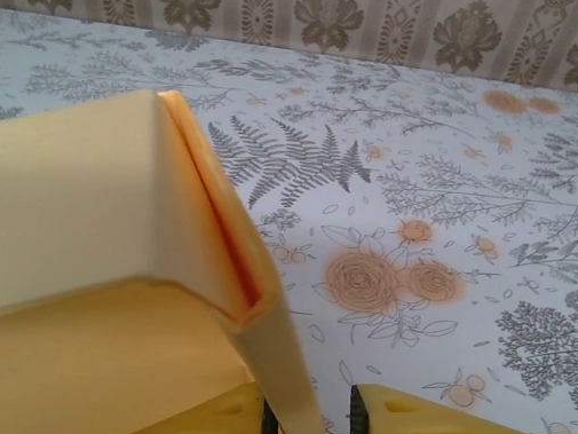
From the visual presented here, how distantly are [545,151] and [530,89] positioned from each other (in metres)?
0.105

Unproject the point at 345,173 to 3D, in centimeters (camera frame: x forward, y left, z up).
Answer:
(31.4, -4.0, 3.0)

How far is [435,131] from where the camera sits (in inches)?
14.31

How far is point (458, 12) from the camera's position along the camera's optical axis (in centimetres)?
43.3

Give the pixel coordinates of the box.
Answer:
[60,190]

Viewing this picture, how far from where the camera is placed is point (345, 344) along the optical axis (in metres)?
0.219

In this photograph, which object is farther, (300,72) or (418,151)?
(300,72)

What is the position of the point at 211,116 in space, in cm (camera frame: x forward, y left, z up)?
(34.8, 5.9, 7.6)

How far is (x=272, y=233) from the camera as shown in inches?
10.54

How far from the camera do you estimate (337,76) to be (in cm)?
41.2

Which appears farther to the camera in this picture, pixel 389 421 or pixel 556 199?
pixel 556 199

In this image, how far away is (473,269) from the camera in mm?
260

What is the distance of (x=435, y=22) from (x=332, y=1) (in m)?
0.104

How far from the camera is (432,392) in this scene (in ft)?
0.670

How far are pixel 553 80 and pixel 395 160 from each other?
0.889 ft

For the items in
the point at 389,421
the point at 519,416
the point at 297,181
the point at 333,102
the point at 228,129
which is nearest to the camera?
the point at 389,421

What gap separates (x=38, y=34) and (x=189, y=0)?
0.142 m

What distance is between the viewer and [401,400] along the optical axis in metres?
0.079
